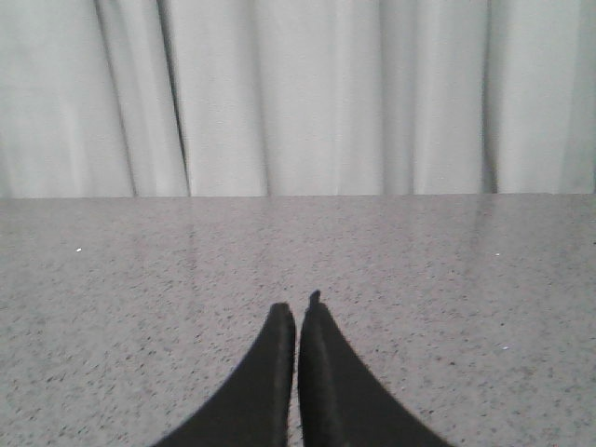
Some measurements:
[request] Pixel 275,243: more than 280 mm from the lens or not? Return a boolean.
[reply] True
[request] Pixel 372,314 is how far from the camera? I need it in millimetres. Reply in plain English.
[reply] I'd estimate 338 mm.
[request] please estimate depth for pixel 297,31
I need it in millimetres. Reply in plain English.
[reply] 583 mm from the camera.
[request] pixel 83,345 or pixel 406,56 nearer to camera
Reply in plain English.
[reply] Pretty sure it's pixel 83,345.
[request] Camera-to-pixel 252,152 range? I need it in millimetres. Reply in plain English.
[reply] I'd estimate 606 mm.
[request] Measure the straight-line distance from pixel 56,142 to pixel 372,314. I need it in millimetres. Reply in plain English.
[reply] ~491 mm
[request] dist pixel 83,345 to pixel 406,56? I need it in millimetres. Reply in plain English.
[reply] About 486 mm.
